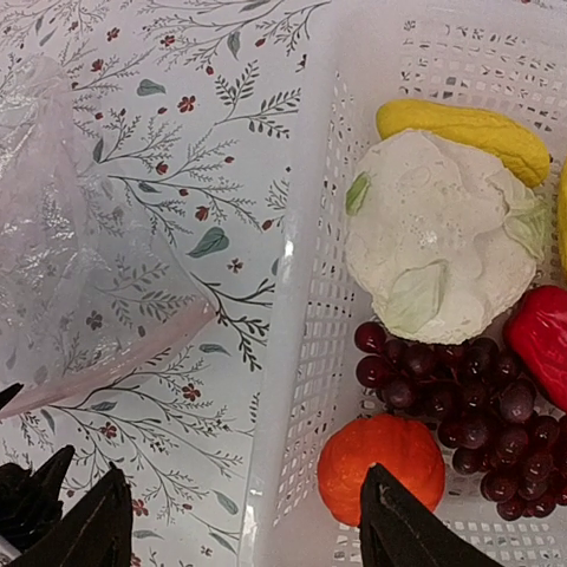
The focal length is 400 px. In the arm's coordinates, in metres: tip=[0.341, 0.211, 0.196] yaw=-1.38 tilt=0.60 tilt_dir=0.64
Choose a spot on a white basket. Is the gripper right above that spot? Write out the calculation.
White basket: at (538, 65)
Going straight down, the gripper lands at: (300, 407)
Offset right in the image: about 0.157 m
Offset up in the image: about 0.182 m
Image right, in the arm's axes = (cos(yaw), sin(yaw)) = (cos(-1.38), sin(-1.38)) = (0.190, -0.982)
Image up, in the arm's axes = (-sin(yaw), cos(yaw)) = (0.982, 0.190)
Move = offset right * image right + offset up * image up = 0.157 * (0.190, -0.982) + 0.182 * (0.982, 0.190) = (0.209, -0.120) m
Target = tip + move = (0.341, 0.211) + (0.209, -0.120) = (0.550, 0.091) m
Distance to move = sqrt(0.209^2 + (-0.120)^2) = 0.241 m
Lined up (within 0.02 m)? 0.241 >= 0.02, so no
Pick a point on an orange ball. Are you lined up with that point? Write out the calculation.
Orange ball: at (398, 443)
Going straight down, the gripper lands at: (300, 407)
Offset right in the image: about 0.050 m
Offset up in the image: about -0.028 m
Image right, in the arm's axes = (cos(yaw), sin(yaw)) = (cos(-1.38), sin(-1.38)) = (0.190, -0.982)
Image up, in the arm's axes = (-sin(yaw), cos(yaw)) = (0.982, 0.190)
Move = offset right * image right + offset up * image up = 0.050 * (0.190, -0.982) + (-0.028) * (0.982, 0.190) = (-0.018, -0.054) m
Target = tip + move = (0.341, 0.211) + (-0.018, -0.054) = (0.323, 0.157) m
Distance to move = sqrt((-0.018)^2 + (-0.054)^2) = 0.057 m
Lined up (within 0.02 m)? 0.057 >= 0.02, so no
